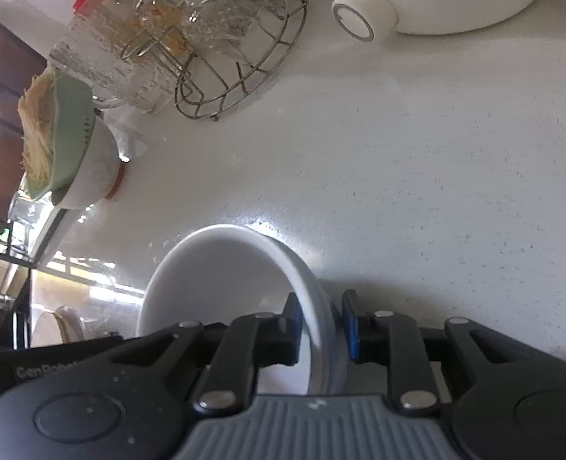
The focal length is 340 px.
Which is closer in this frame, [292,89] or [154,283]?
[154,283]

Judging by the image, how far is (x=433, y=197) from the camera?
0.540ft

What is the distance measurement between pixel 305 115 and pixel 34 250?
594 mm

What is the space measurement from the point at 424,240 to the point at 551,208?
0.224 ft

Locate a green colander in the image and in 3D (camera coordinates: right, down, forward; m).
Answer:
(69, 151), at (-0.218, -0.076, 0.292)

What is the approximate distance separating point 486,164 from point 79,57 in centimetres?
40.1

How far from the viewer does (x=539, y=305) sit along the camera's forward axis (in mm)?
119

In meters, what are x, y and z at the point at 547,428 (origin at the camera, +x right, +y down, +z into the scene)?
(0.045, 0.036, 0.039)

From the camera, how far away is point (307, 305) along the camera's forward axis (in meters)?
0.11

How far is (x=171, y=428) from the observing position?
50 mm

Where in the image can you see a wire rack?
(240, 68)

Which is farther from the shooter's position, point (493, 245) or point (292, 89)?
point (292, 89)

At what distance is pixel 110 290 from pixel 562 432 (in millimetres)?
376

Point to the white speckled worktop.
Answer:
(475,174)

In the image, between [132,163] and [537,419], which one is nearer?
[537,419]

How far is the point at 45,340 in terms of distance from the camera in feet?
1.00

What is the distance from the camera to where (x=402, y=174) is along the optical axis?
0.18 meters

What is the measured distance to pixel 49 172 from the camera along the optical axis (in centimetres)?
31.7

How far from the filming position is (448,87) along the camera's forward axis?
17.5 cm

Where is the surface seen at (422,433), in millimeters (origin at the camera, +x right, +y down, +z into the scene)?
(22, 35, 47)
